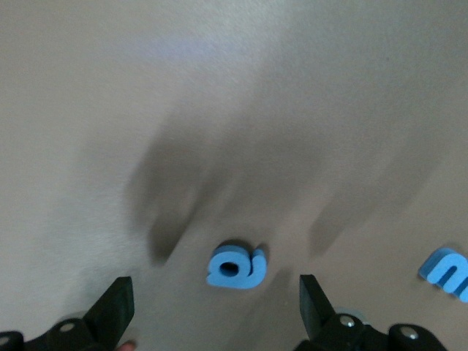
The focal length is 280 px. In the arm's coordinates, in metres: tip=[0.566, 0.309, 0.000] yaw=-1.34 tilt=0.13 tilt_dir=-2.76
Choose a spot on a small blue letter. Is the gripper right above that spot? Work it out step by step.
Small blue letter: pixel (237, 265)
Where the gripper would land: (217, 279)
Offset right in the image ~ 0.013 m
Offset up in the image ~ 0.005 m
Image right, in the arm's axes = (cos(yaw), sin(yaw)) = (cos(-1.34), sin(-1.34)) = (0.229, -0.973)
Image up, in the arm's axes = (-sin(yaw), cos(yaw)) = (0.973, 0.229)
Move = offset right * image right + offset up * image up = 0.013 * (0.229, -0.973) + 0.005 * (0.973, 0.229) = (0.008, -0.012) m
New position = tip + move = (0.566, 0.309) + (0.008, -0.012) = (0.574, 0.297) m
Length of the move = sqrt(0.008**2 + (-0.012)**2) = 0.014 m
Lined up (within 0.02 m)? 0.014 < 0.02, so yes
